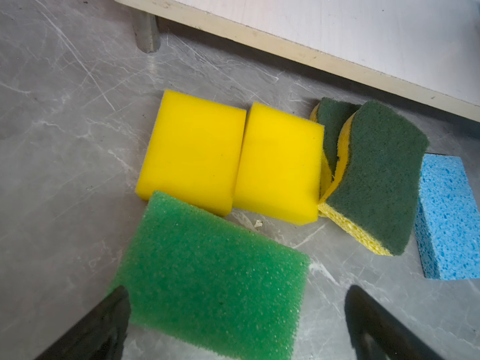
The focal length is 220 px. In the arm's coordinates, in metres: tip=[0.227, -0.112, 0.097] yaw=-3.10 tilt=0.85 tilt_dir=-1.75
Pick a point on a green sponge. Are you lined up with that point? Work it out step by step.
Green sponge: pixel (214, 282)
Going straight down, the gripper lands at: (218, 289)
Gap right in the image ≈ -0.003 m
Gap up in the image ≈ 0.003 m
Image right, in the arm's axes = (cos(yaw), sin(yaw)) = (cos(-3.10), sin(-3.10)) = (-0.999, -0.042)
Image up, in the arm's axes = (-sin(yaw), cos(yaw)) = (0.042, -0.999)
Move = gap right × image right + gap up × image up = -0.003 × (-0.999, -0.042) + 0.003 × (0.042, -0.999) = (0.003, -0.003) m
Target = tip + move = (0.227, -0.112) + (0.003, -0.003) = (0.230, -0.115) m
Distance to move = √(0.003² + (-0.003)²) = 0.004 m
Lined up (within 0.02 m)? 0.004 < 0.02, so yes
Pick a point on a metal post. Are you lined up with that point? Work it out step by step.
Metal post: pixel (143, 21)
Going straight down, the gripper lands at: (218, 289)
Gap right in the image ≈ -0.070 m
Gap up in the image ≈ 0.199 m
Image right, in the arm's axes = (cos(yaw), sin(yaw)) = (cos(-3.10), sin(-3.10)) = (-0.999, -0.042)
Image up, in the arm's axes = (-sin(yaw), cos(yaw)) = (0.042, -0.999)
Move = gap right × image right + gap up × image up = -0.070 × (-0.999, -0.042) + 0.199 × (0.042, -0.999) = (0.078, -0.196) m
Target = tip + move = (0.227, -0.112) + (0.078, -0.196) = (0.305, -0.308) m
Distance to move = √(0.078² + (-0.196)²) = 0.211 m
Lined up (within 0.02 m)? 0.211 ≥ 0.02, so no
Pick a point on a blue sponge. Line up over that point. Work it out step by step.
Blue sponge: pixel (456, 254)
Going straight down, the gripper lands at: (218, 289)
Gap right in the image ≈ 0.239 m
Gap up in the image ≈ 0.019 m
Image right, in the arm's axes = (cos(yaw), sin(yaw)) = (cos(-3.10), sin(-3.10)) = (-0.999, -0.042)
Image up, in the arm's axes = (-sin(yaw), cos(yaw)) = (0.042, -0.999)
Move = gap right × image right + gap up × image up = 0.239 × (-0.999, -0.042) + 0.019 × (0.042, -0.999) = (-0.238, -0.029) m
Target = tip + move = (0.227, -0.112) + (-0.238, -0.029) = (-0.011, -0.141) m
Distance to move = √((-0.238)² + (-0.029)²) = 0.240 m
Lined up already (within 0.02 m)? 0.240 ≥ 0.02, so no
